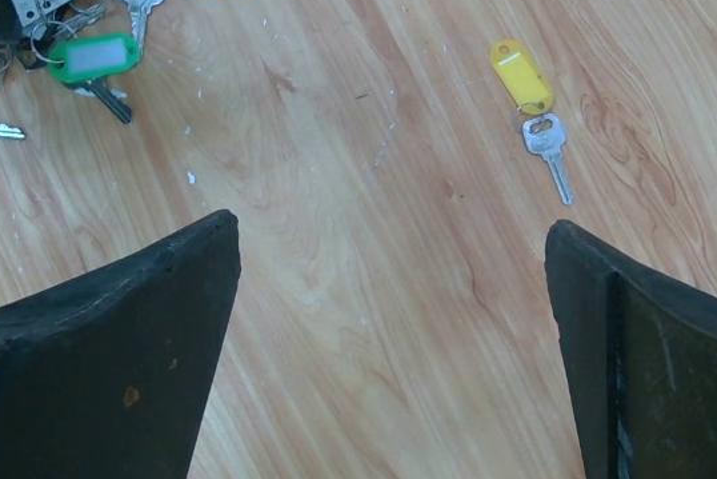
### Is your hand currently to the left of the yellow-tagged key at pixel (512, 60)?
A) No B) Yes
B

### Is the gripper to the right of the silver key at pixel (543, 131)?
A) Yes B) No
B

